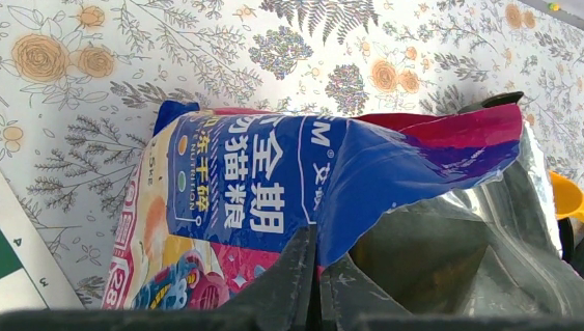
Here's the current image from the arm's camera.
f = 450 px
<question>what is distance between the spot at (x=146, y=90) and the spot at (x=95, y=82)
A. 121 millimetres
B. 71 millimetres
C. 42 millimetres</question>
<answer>C</answer>
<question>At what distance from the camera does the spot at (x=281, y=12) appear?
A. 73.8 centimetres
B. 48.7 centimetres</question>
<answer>B</answer>
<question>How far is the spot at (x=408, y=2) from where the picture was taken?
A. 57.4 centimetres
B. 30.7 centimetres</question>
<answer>A</answer>
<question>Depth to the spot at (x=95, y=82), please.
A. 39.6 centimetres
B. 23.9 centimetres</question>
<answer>A</answer>
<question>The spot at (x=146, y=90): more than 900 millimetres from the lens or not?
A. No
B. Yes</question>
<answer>A</answer>
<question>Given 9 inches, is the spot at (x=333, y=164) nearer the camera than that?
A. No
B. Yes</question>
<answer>B</answer>
